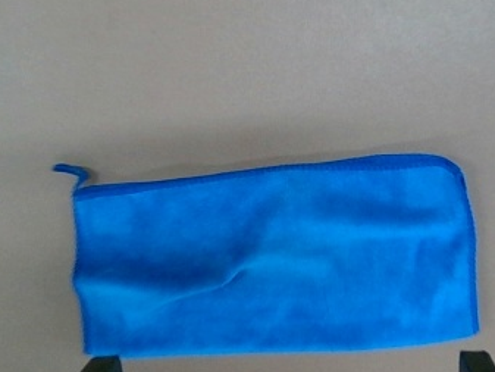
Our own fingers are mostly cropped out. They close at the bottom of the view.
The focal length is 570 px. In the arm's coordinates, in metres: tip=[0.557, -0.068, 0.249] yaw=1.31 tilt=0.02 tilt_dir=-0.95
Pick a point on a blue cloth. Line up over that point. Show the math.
Blue cloth: at (350, 253)
Where the gripper would land: (315, 195)
Offset right in the picture: about 0.025 m
Offset up in the picture: about -0.043 m
Picture right, in the arm's axes = (cos(yaw), sin(yaw)) = (cos(1.31), sin(1.31)) = (0.258, 0.966)
Picture up, in the arm's axes = (-sin(yaw), cos(yaw)) = (-0.966, 0.258)
Move = offset right * picture right + offset up * picture up = 0.025 * (0.258, 0.966) + (-0.043) * (-0.966, 0.258) = (0.048, 0.013) m
New position = tip + move = (0.557, -0.068) + (0.048, 0.013) = (0.605, -0.055) m
Length of the move = sqrt(0.048^2 + 0.013^2) = 0.050 m
Already lined up (within 0.02 m)? 0.050 >= 0.02, so no
